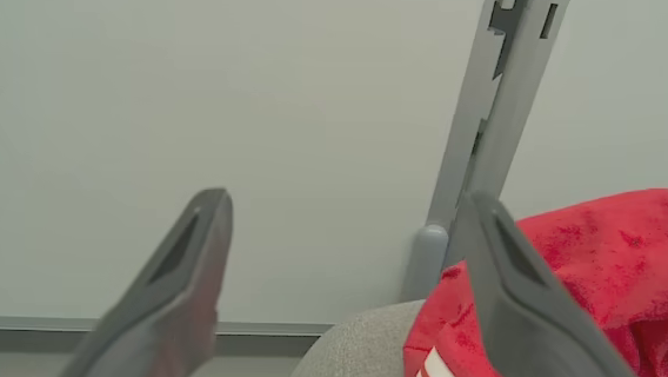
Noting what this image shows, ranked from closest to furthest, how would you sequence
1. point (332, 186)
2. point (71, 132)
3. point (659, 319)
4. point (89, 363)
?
point (89, 363)
point (659, 319)
point (71, 132)
point (332, 186)

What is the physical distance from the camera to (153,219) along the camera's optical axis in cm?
61.2

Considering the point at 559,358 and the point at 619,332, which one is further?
the point at 619,332

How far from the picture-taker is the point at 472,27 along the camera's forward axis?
551 millimetres

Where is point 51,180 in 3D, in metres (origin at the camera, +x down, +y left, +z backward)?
(-0.007, 0.285, -0.574)

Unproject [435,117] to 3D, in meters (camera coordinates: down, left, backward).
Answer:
(-0.074, -0.106, -0.593)

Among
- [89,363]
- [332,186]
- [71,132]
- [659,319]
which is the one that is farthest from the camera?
[332,186]

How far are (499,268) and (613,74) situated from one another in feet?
1.91

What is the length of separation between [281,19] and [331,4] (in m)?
0.05

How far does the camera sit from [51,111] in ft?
1.76

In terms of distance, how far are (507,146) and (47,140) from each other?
47.1cm

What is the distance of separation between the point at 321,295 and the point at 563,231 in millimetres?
479

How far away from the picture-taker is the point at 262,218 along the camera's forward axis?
630 millimetres

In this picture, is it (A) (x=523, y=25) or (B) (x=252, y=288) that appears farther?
(B) (x=252, y=288)

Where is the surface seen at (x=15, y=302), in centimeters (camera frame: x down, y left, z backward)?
(12.8, 35.8, -64.5)

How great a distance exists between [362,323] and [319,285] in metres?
0.30

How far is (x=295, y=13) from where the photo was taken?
1.709 feet

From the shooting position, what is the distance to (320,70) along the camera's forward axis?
55.1cm

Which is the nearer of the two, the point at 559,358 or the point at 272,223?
the point at 559,358

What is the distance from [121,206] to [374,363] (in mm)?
362

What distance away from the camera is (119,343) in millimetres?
76

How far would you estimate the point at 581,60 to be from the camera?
57.8 cm

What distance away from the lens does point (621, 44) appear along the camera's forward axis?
0.57 meters
